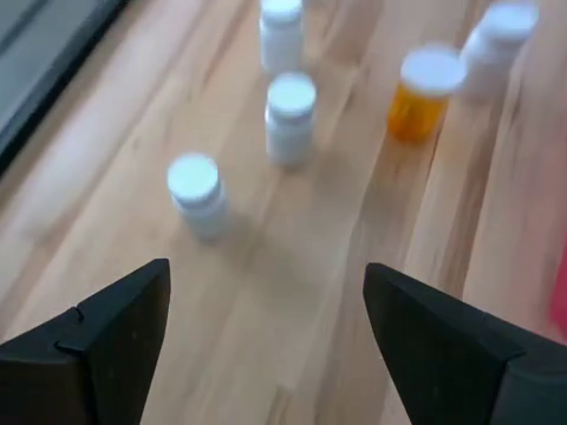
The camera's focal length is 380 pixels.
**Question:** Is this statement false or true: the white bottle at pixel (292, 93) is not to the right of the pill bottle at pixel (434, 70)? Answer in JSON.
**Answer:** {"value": "true"}

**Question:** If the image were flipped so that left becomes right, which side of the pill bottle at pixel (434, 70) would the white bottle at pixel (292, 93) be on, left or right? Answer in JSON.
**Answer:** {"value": "right"}

